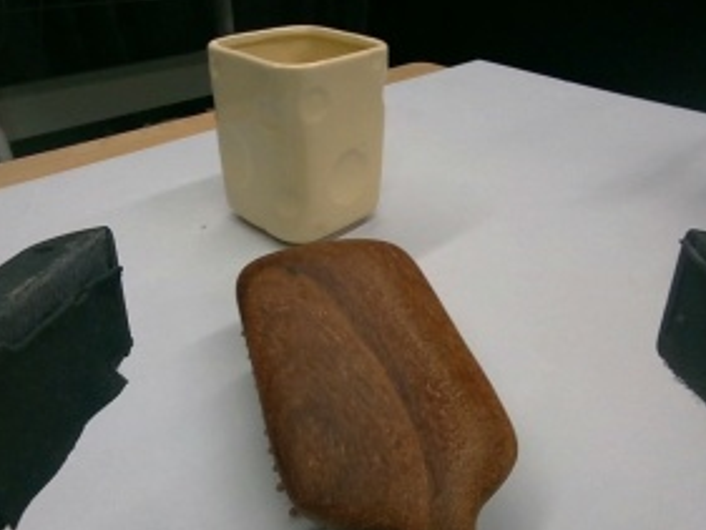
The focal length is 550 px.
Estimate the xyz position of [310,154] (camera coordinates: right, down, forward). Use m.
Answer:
(-0.023, -0.059, 0.290)

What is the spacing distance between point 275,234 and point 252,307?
120 millimetres

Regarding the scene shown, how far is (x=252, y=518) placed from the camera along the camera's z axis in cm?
18.6

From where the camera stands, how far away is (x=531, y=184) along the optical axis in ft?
1.355

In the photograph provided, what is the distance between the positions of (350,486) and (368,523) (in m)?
0.011

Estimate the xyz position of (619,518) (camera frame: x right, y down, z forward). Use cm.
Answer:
(9.4, 8.9, 18.9)

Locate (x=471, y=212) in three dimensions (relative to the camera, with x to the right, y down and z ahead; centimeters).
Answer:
(8.1, -3.6, 37.4)

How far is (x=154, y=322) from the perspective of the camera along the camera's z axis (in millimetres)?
270

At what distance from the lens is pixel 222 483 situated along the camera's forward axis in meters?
0.197

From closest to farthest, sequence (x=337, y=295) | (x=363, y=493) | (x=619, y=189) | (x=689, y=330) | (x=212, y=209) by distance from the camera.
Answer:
(x=689, y=330) → (x=363, y=493) → (x=337, y=295) → (x=212, y=209) → (x=619, y=189)

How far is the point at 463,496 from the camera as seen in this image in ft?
0.518

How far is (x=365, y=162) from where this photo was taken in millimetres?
324

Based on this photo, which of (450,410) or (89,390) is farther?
(450,410)

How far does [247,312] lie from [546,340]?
0.148 metres

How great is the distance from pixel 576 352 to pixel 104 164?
0.366 m

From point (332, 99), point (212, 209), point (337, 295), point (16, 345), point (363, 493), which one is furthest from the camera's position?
point (212, 209)

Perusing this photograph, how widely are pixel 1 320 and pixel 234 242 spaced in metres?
0.279

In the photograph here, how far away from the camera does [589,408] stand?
0.232m

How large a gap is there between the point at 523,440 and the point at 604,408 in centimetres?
4.3

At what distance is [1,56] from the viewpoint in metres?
1.414

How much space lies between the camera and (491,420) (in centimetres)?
17.9

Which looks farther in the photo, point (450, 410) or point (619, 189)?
point (619, 189)

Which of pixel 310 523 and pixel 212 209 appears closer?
pixel 310 523
